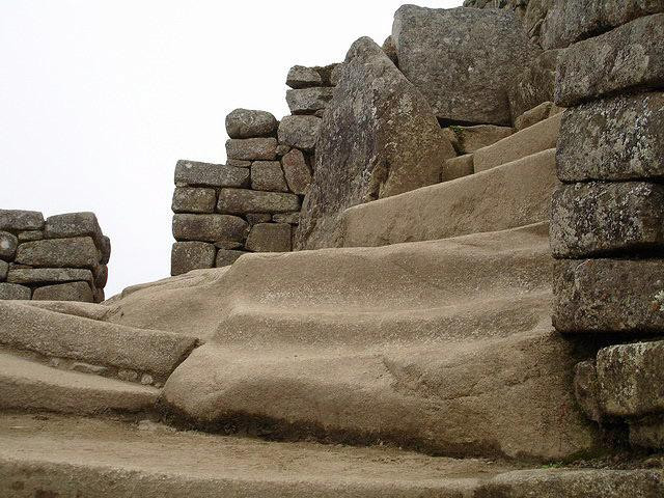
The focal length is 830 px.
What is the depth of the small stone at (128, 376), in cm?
394.1
